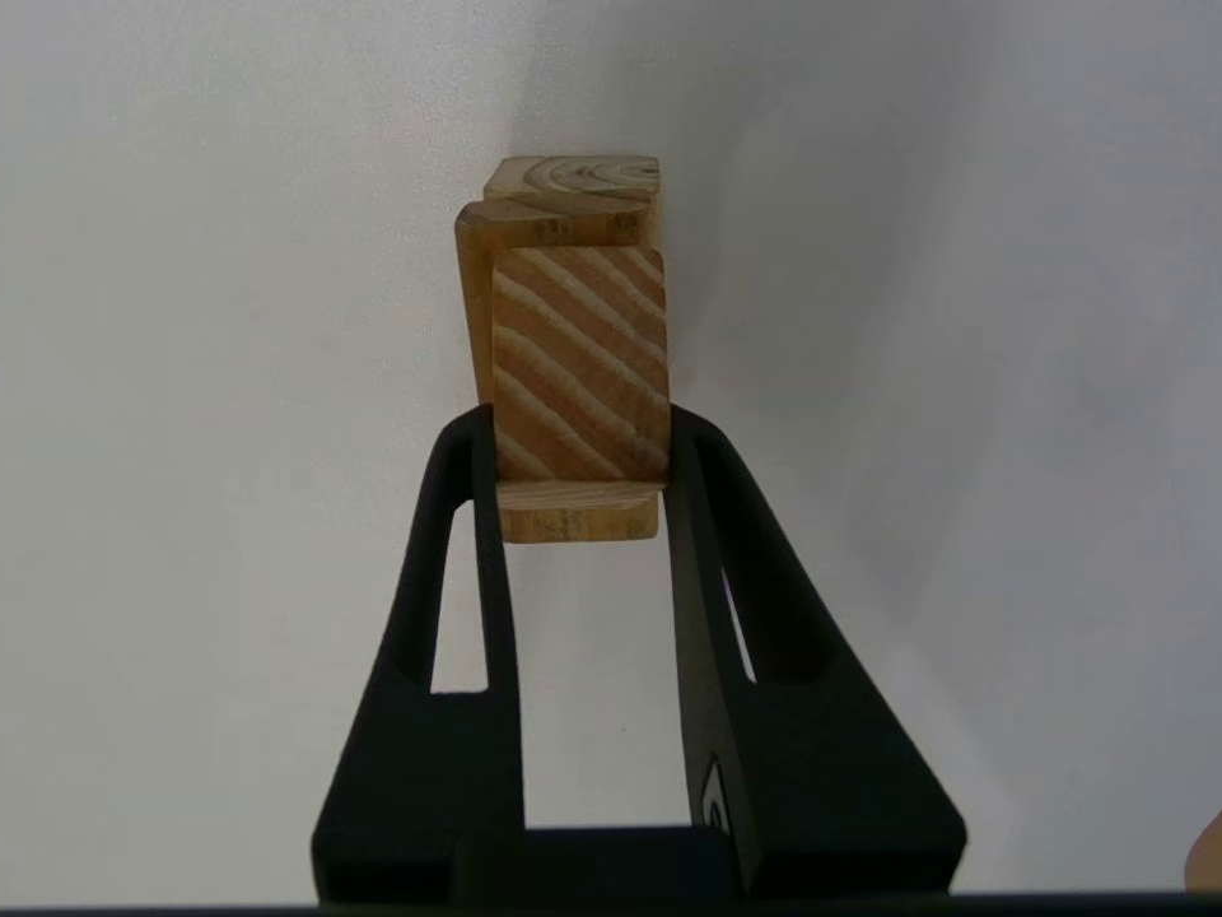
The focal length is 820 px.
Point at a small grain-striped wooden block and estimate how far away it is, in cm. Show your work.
Location: (579, 297)
Edge pixels: (581, 247), (581, 480)
Apparent size = 480 − 247 = 233 px
Actual size ≈ 3.1 cm
Distance = focal length × actual size ÷ apparent size = 820 × 3.1 ÷ 233 = 10.9 cm
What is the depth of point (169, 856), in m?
0.301
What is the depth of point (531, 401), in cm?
11.2
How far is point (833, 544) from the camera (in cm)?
19.5
